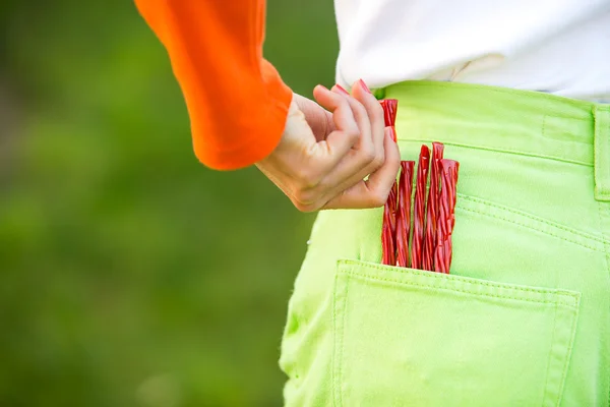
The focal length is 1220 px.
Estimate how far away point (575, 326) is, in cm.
69.0
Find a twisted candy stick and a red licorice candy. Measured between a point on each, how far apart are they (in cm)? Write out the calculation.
Twisted candy stick: at (392, 194), depth ≈ 73.7 cm
Red licorice candy: at (432, 208), depth ≈ 72.2 cm
Gap in the image plane ≈ 2.4 cm
Depth gap = 73.7 − 72.2 = 1.5 cm
Distance = √(gap in the image plane² + depth gap²) = √(2.4² + 1.5²) = 2.8 cm
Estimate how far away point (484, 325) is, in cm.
69.5
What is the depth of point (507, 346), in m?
0.69
